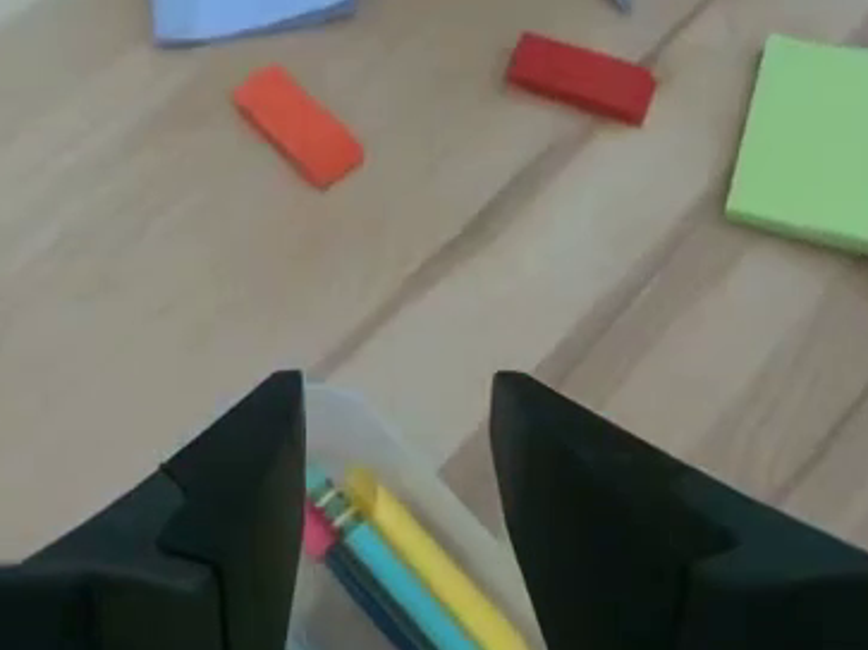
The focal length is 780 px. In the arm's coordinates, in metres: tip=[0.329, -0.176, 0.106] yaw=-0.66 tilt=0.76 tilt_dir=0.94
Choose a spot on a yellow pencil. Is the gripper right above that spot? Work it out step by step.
Yellow pencil: pixel (376, 503)
Where the gripper would land: (380, 502)
Offset right in the picture: about -0.001 m
Offset up in the picture: about 0.001 m
Picture right, in the arm's axes = (cos(yaw), sin(yaw)) = (cos(-0.66), sin(-0.66)) = (0.790, -0.613)
Picture up, in the arm's axes = (-sin(yaw), cos(yaw)) = (0.613, 0.790)
Move = offset right * picture right + offset up * picture up = -0.001 * (0.790, -0.613) + 0.001 * (0.613, 0.790) = (0.000, 0.001) m
Goal = tip + move = (0.329, -0.176) + (0.000, 0.001) = (0.329, -0.175) m
Length of the move = sqrt(0.000^2 + 0.001^2) = 0.001 m
Lined up (within 0.02 m)? 0.001 < 0.02, so yes
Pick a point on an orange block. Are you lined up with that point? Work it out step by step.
Orange block: pixel (295, 123)
Where the gripper would land: (380, 502)
Offset right in the picture: about -0.025 m
Offset up in the picture: about 0.127 m
Picture right, in the arm's axes = (cos(yaw), sin(yaw)) = (cos(-0.66), sin(-0.66)) = (0.790, -0.613)
Picture up, in the arm's axes = (-sin(yaw), cos(yaw)) = (0.613, 0.790)
Move = offset right * picture right + offset up * picture up = -0.025 * (0.790, -0.613) + 0.127 * (0.613, 0.790) = (0.058, 0.116) m
Goal = tip + move = (0.329, -0.176) + (0.058, 0.116) = (0.387, -0.060) m
Length of the move = sqrt(0.058^2 + 0.116^2) = 0.130 m
Lined up (within 0.02 m)? 0.130 >= 0.02, so no
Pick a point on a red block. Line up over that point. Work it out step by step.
Red block: pixel (560, 72)
Where the gripper would land: (380, 502)
Offset right in the picture: about 0.067 m
Offset up in the picture: about 0.144 m
Picture right, in the arm's axes = (cos(yaw), sin(yaw)) = (cos(-0.66), sin(-0.66)) = (0.790, -0.613)
Picture up, in the arm's axes = (-sin(yaw), cos(yaw)) = (0.613, 0.790)
Move = offset right * picture right + offset up * picture up = 0.067 * (0.790, -0.613) + 0.144 * (0.613, 0.790) = (0.141, 0.073) m
Goal = tip + move = (0.329, -0.176) + (0.141, 0.073) = (0.470, -0.103) m
Length of the move = sqrt(0.141^2 + 0.073^2) = 0.159 m
Lined up to begin with (within 0.02 m)? 0.159 >= 0.02, so no
